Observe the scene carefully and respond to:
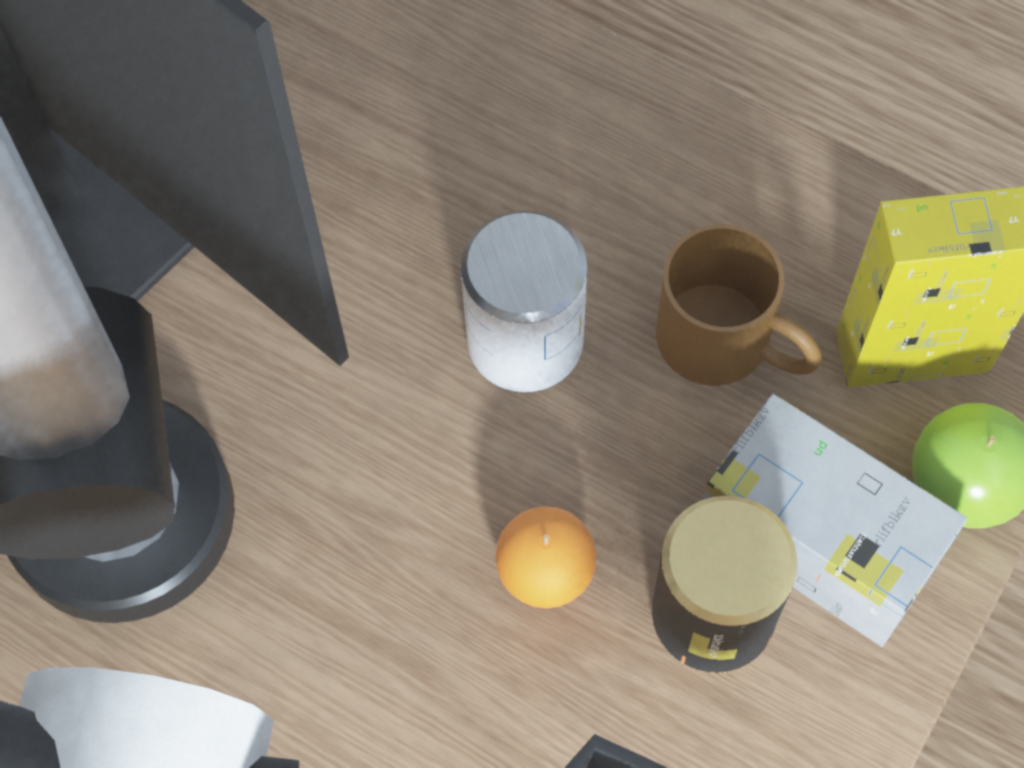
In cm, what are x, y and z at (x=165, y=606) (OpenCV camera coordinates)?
(-20.7, 13.3, 108.8)

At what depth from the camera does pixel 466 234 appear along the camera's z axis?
1.197 metres

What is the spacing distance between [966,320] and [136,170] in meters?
0.494

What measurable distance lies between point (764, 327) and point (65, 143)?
1.589 ft

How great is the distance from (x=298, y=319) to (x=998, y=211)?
0.399 m

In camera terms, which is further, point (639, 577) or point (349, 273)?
point (349, 273)

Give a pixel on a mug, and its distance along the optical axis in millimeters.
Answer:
(726, 295), 1172 millimeters

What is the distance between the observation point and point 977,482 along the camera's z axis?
3.462 feet

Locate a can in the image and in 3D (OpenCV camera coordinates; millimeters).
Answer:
[722, 583], at (114, 108, 985)

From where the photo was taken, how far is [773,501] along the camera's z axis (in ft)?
3.416

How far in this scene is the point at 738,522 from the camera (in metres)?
0.998

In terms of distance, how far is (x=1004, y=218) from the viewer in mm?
1002

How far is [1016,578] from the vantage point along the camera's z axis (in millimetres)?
1871

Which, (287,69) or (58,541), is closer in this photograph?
(58,541)

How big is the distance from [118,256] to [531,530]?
13.37 inches

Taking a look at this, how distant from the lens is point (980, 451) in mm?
1057

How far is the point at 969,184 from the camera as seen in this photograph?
2.056 metres

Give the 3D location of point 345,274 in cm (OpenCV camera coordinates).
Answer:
(-10.9, -7.1, 118.7)

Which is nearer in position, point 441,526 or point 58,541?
point 58,541
